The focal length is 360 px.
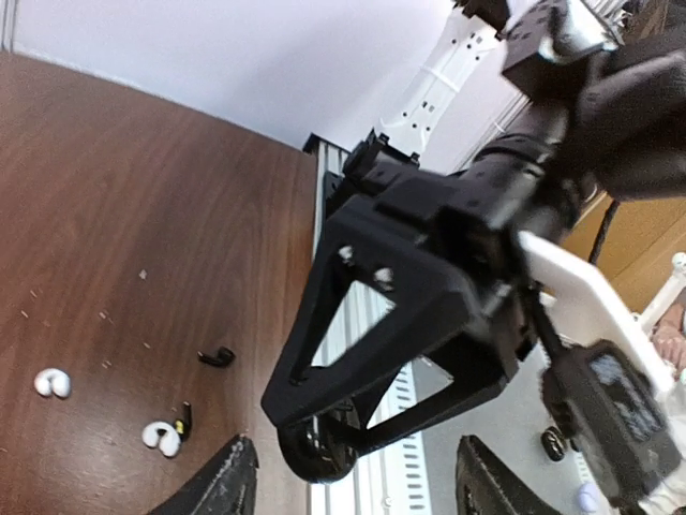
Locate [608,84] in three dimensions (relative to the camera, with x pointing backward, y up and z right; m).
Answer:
(-0.109, 0.075, 0.104)

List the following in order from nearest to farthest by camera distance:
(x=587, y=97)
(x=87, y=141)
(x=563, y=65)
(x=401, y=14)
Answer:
(x=587, y=97) < (x=563, y=65) < (x=87, y=141) < (x=401, y=14)

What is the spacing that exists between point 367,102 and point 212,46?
299 mm

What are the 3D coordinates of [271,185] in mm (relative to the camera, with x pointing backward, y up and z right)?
(-514, 123, -119)

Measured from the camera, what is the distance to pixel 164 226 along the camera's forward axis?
36.3cm

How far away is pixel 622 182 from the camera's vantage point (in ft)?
0.368

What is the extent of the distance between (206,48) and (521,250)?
2.075ft

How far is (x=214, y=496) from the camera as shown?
69 millimetres

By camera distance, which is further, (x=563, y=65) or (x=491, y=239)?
(x=563, y=65)

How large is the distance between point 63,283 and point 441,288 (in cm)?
33.1

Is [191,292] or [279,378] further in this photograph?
[191,292]

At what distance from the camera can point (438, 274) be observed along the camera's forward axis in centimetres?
9.8

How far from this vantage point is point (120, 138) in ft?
1.341

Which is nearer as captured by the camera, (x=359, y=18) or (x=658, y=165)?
(x=658, y=165)

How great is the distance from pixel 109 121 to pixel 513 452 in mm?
731

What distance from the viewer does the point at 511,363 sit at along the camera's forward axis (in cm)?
14.2

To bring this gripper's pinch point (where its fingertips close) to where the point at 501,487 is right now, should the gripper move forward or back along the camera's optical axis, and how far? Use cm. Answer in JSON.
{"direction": "back", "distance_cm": 2.5}

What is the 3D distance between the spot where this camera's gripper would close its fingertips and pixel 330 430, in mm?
34

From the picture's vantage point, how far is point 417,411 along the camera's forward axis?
0.150 m

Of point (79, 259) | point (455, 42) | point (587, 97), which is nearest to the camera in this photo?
point (587, 97)

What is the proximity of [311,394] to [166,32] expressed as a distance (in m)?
0.662

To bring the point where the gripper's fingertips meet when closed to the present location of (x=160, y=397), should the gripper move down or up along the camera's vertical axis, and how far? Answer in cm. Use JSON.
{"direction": "down", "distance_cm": 5.2}

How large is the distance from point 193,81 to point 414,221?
624 millimetres

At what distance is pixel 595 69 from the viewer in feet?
0.413

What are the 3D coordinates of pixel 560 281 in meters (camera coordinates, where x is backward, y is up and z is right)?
(-0.106, -0.004, 0.068)

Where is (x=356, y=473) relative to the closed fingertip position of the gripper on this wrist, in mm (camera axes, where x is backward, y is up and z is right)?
(-202, -135, 2)

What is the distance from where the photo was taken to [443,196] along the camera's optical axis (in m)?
0.113
